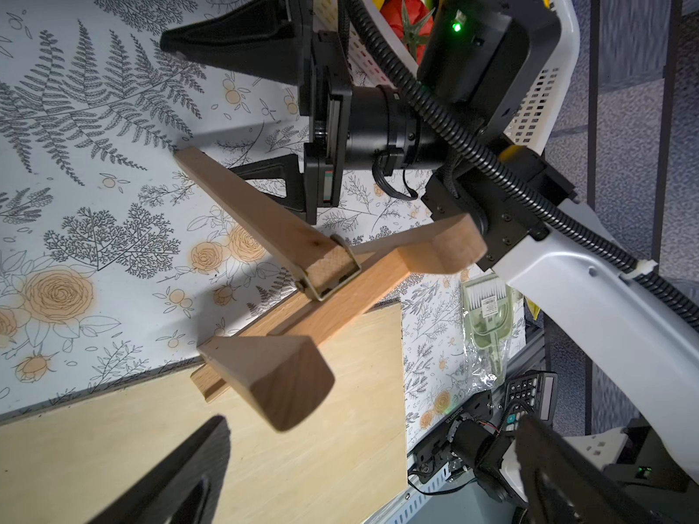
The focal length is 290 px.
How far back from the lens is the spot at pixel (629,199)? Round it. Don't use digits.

Forty-five centimetres

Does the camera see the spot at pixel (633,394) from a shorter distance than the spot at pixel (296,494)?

Yep

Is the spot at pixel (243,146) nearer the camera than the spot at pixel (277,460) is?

Yep

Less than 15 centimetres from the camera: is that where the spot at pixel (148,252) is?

Nope

